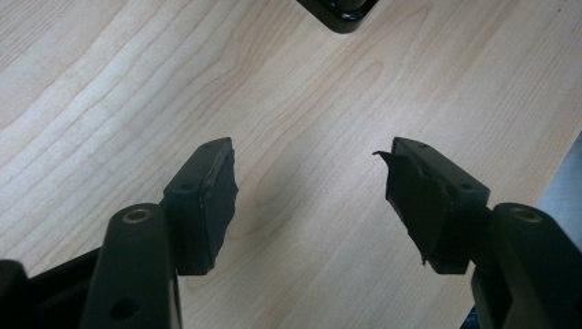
The 3D distance between the spot at pixel 316,298 and the spot at pixel 265,22 comes to 149 mm.
Looking through the camera, the spot at pixel 265,22 is about 160 mm away.
The depth of the spot at pixel 316,298 is 154 mm.
Measured from the camera, the spot at pixel 249,210 is 152 mm away.
The spot at pixel 385,63 sits 170 mm from the camera.
The spot at pixel 320,18 is at a depth of 163 mm.
In this image, the depth of the spot at pixel 56,28 is roughly 144 mm.
